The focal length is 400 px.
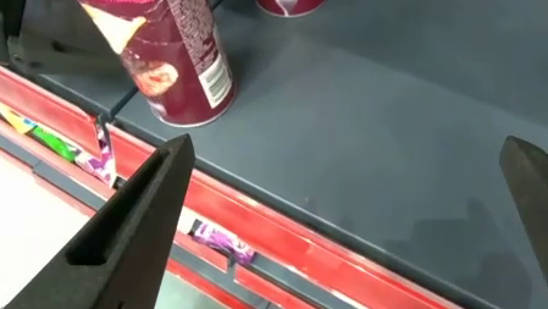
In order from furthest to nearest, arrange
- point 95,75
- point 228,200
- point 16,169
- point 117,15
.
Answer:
point 16,169, point 95,75, point 228,200, point 117,15

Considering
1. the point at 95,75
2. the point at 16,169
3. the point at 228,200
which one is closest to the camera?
the point at 228,200

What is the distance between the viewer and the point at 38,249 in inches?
50.73

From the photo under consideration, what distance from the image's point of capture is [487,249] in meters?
0.225

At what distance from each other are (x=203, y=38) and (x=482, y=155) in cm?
19.3

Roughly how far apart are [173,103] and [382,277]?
0.169 metres

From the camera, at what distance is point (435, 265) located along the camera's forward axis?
225mm

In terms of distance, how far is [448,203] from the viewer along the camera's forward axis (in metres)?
0.244

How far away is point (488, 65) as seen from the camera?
296mm

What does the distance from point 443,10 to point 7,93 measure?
383 mm

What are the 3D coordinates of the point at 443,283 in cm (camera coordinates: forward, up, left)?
(21.9, -7.4, -9.6)

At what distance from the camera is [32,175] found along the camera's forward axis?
1.339 metres

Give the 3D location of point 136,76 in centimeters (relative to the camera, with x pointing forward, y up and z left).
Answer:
(25.1, 4.6, 8.1)

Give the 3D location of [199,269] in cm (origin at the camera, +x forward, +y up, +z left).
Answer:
(106.4, -29.9, 18.9)

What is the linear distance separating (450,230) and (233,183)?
0.141 m

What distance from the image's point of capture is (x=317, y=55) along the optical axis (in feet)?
1.053

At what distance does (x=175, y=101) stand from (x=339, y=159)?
0.373 feet

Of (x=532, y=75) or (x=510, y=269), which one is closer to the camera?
(x=510, y=269)

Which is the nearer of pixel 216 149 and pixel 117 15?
pixel 117 15

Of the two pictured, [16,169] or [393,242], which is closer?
[393,242]

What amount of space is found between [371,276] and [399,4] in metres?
0.234

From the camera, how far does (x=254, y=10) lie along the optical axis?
358 millimetres

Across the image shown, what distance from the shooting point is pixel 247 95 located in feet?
1.013
